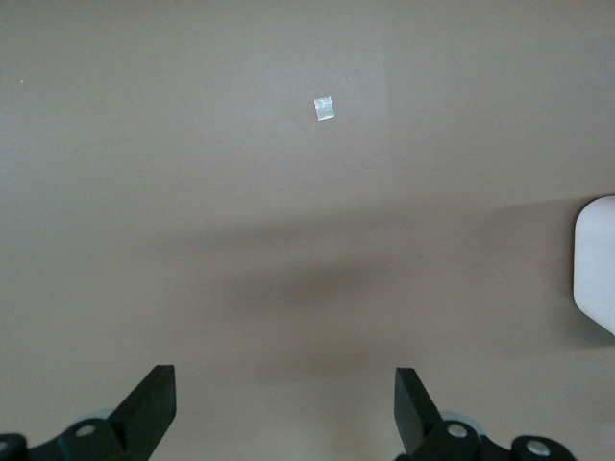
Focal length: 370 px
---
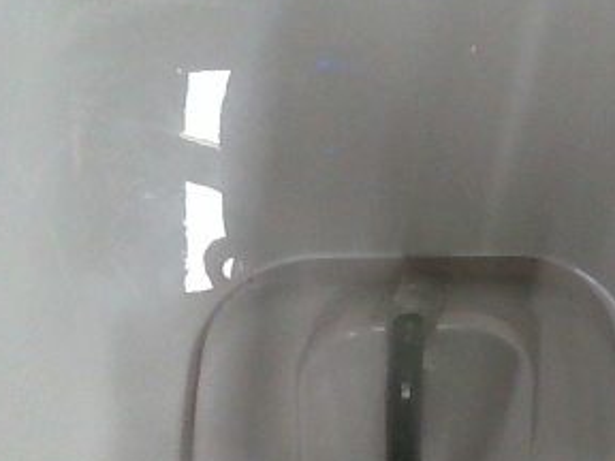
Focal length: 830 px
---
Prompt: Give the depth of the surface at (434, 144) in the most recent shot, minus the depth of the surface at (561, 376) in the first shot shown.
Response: -0.390 m

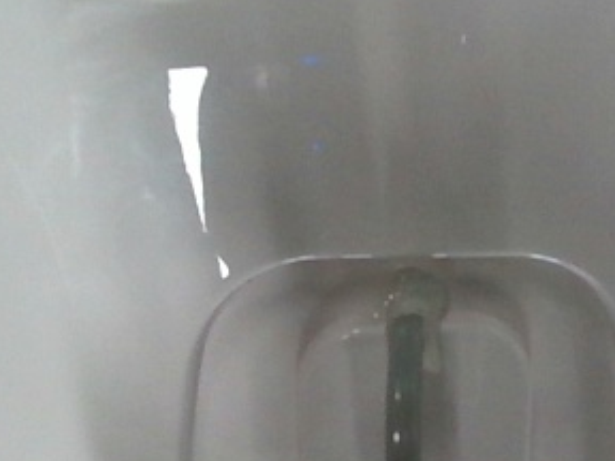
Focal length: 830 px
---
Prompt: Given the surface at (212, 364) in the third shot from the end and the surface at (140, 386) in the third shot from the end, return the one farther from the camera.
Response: The surface at (212, 364) in the third shot from the end

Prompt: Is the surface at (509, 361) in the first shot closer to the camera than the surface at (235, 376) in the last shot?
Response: Nope

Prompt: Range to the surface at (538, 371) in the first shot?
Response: 0.580 m

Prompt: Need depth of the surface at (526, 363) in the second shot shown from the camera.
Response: 0.197 m

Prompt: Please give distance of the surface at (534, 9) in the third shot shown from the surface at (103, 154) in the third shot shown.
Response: 0.103 m

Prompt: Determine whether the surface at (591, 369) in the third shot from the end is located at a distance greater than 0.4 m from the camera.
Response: Yep

